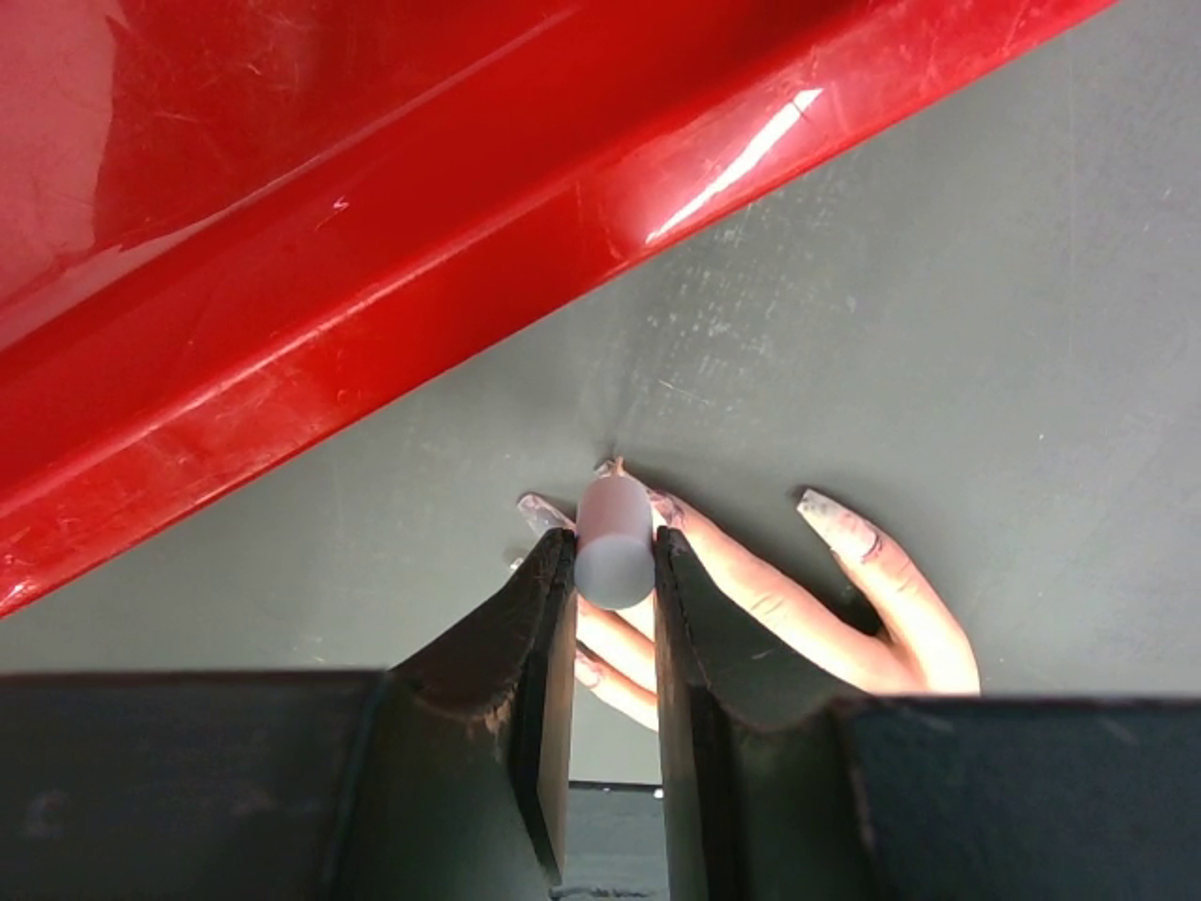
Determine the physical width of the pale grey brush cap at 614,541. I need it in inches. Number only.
0.5
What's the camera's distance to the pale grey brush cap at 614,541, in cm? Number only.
13.3
